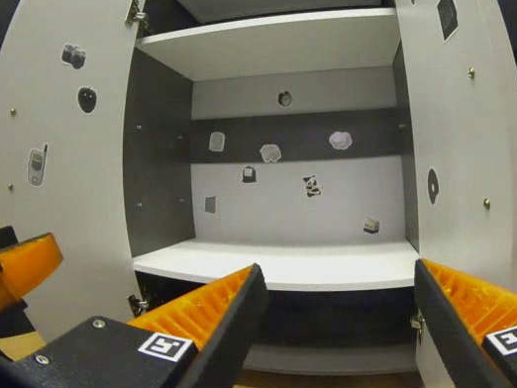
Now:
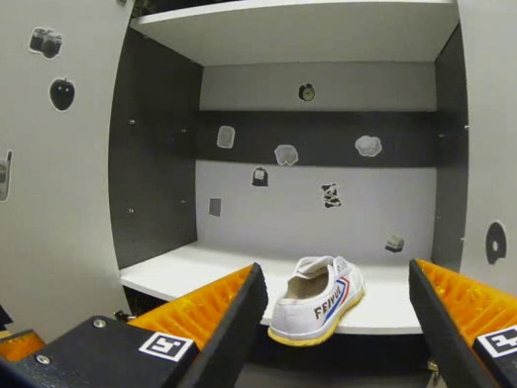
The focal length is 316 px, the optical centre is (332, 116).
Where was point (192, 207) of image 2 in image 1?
[190, 206]
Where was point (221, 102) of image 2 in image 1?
[211, 111]
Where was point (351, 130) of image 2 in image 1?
[324, 127]
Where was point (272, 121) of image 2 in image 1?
[257, 125]
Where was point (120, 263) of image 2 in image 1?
[132, 251]
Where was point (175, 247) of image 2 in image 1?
[178, 242]
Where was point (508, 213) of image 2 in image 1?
[437, 157]
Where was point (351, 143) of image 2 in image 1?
[325, 138]
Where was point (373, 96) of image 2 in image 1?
[342, 98]
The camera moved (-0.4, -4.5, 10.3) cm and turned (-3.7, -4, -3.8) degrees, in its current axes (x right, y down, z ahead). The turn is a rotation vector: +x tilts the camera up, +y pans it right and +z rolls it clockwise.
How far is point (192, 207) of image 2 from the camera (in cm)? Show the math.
Same point in image 1: (190, 206)
Lens distortion: too large to triangulate
Depth: about 60.4 cm
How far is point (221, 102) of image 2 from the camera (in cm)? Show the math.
Same point in image 1: (211, 111)
Lens distortion: too large to triangulate
Depth: about 64.5 cm
